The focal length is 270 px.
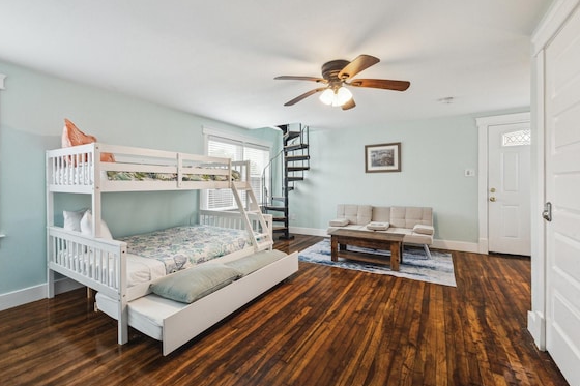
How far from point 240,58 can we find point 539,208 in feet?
8.48

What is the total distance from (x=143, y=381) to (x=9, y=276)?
6.51ft

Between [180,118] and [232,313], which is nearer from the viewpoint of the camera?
[232,313]

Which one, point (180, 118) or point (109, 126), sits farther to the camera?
point (180, 118)

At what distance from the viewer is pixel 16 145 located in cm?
236

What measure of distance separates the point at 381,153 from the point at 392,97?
1746mm

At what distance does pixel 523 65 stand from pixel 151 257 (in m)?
3.98

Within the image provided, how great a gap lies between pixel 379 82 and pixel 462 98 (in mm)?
2014

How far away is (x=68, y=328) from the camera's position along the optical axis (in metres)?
2.06

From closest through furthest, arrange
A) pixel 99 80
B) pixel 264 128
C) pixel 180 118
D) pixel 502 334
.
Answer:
pixel 502 334 → pixel 99 80 → pixel 180 118 → pixel 264 128

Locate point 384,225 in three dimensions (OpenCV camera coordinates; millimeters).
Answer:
(1498, 505, 4417)

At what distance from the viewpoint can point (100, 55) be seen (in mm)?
2202

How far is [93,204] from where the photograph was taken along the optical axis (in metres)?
1.98

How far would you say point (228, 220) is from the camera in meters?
4.10

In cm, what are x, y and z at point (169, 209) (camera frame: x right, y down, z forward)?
(-176, 23, 377)

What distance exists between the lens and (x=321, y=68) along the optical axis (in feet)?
8.32

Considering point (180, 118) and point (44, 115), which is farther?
point (180, 118)

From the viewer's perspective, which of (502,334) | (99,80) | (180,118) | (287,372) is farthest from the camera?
(180,118)

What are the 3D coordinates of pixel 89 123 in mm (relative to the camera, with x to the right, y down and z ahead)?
(-2308, -799, 2886)

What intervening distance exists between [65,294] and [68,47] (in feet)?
7.94

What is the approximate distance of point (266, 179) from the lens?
6.07 m

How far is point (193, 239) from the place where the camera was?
3129 mm

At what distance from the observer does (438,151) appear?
480cm
